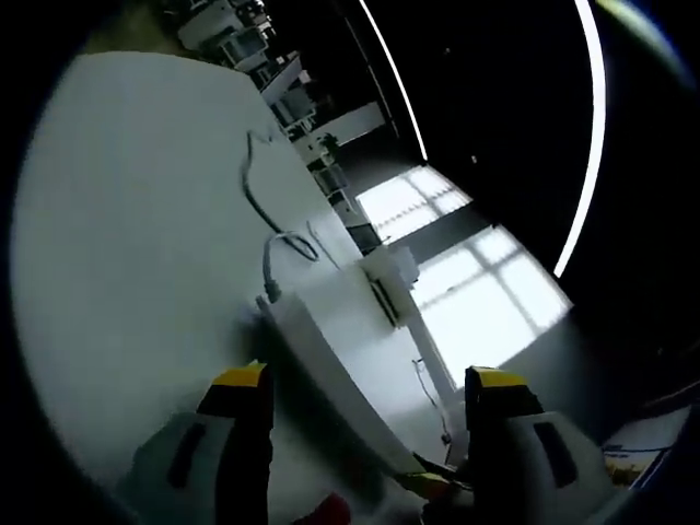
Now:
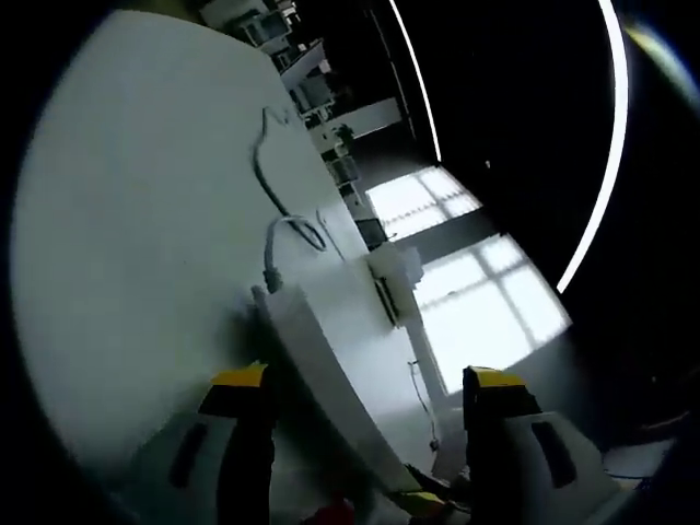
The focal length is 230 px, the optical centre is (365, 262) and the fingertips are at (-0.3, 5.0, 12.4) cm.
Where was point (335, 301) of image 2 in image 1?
[333, 307]
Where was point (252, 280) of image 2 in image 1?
[253, 291]
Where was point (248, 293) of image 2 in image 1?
[253, 304]
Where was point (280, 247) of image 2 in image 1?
[276, 260]
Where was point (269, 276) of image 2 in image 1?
[269, 287]
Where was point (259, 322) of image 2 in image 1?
[266, 329]
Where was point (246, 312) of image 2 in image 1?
[252, 320]
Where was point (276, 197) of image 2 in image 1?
[267, 216]
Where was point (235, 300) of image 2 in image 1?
[240, 310]
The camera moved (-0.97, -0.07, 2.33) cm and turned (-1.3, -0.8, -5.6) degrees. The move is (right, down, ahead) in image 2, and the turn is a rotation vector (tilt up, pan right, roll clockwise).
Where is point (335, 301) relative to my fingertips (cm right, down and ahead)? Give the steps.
Same point in image 1: (333, 307)
Lens distortion: small
Without the rotation = (333, 307) rotated by (1.3, 0.8, 5.6) degrees = (332, 298)
Disparity in x = 332 - 335 = -3 px, too small to triangulate
Depth by eye: about 36.3 cm
Right of the camera: about -4.9 cm
Down from the camera: about 6.2 cm
Offset = (right, down, depth) - fingertips = (-4.9, 6.2, 36.3) - (-0.3, 5.0, 12.4) = (-4.6, 1.2, 23.9) cm
Would closing now pinch that exact spot? no
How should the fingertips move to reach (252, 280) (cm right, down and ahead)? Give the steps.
Same point in image 1: (253, 291)
Lens distortion: small
Without the rotation = (253, 291) rotated by (1.3, 0.8, 5.6) degrees = (255, 275)
Disparity in y = 275 - 280 = -5 px, too small to triangulate
Depth by eye: about 16.3 cm
Right of the camera: about -8.9 cm
Down from the camera: about 1.4 cm
Offset = (right, down, depth) - fingertips = (-8.9, 1.4, 16.3) - (-0.3, 5.0, 12.4) = (-8.6, -3.6, 3.9) cm
Would closing now pinch that exact spot? no
